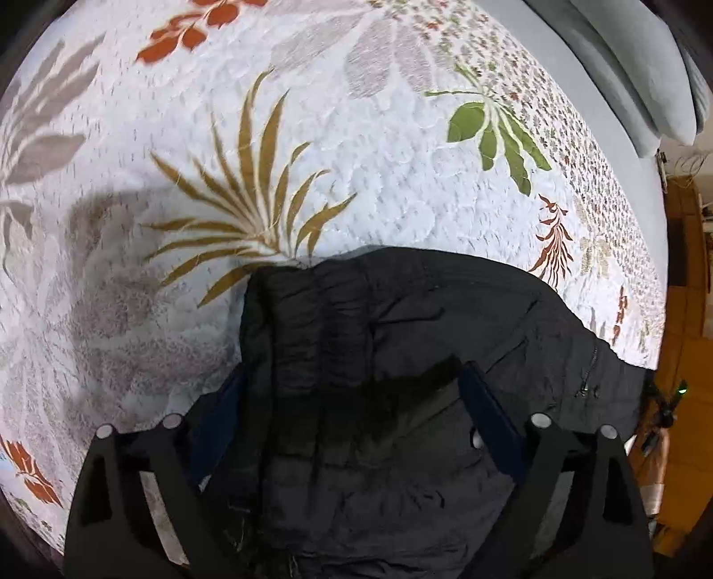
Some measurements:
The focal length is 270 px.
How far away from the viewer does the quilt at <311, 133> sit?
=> 111 millimetres.
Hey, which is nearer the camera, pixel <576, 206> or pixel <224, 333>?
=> Pixel <224, 333>.
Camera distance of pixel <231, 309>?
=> 103 millimetres.
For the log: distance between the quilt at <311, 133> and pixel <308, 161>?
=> 15 millimetres.
